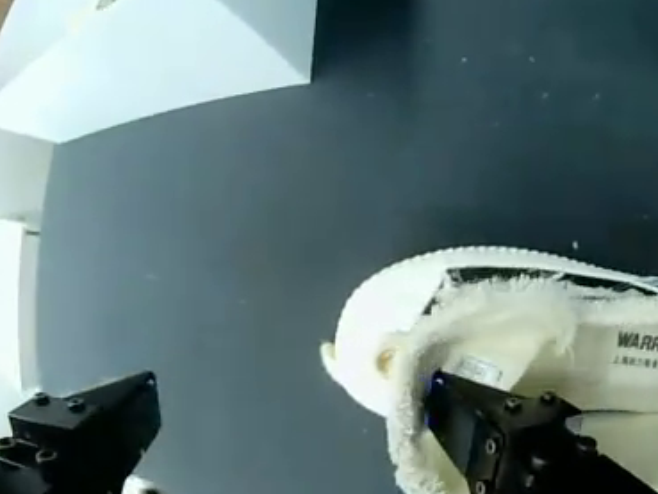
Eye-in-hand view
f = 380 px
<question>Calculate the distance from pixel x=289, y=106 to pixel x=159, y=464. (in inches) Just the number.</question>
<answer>13.6</answer>
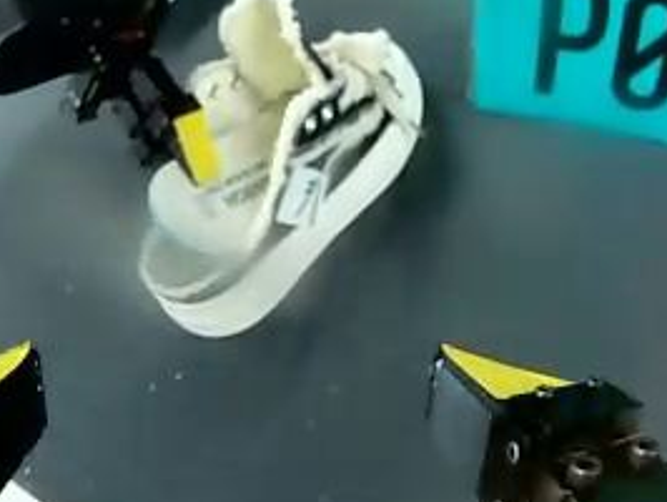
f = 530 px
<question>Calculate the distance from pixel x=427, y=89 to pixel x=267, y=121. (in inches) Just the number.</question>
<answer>6.4</answer>
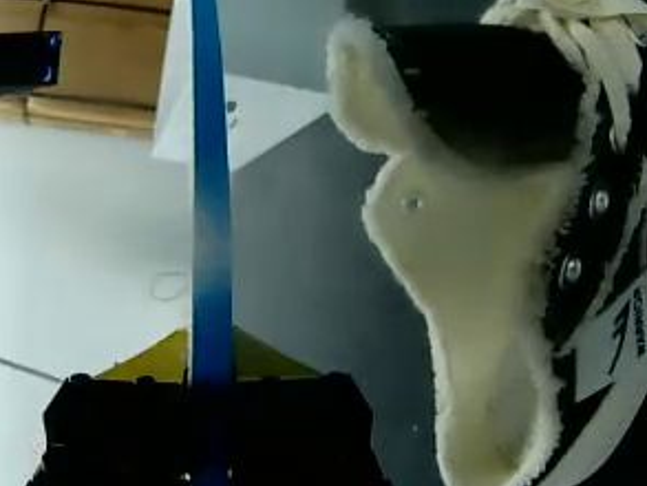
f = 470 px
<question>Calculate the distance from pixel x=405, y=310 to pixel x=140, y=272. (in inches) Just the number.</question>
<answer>52.2</answer>
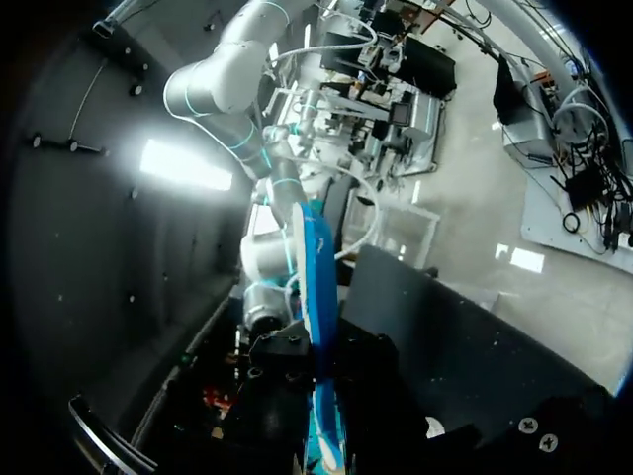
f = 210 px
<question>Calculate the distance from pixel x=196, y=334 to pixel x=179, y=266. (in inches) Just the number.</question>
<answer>74.3</answer>
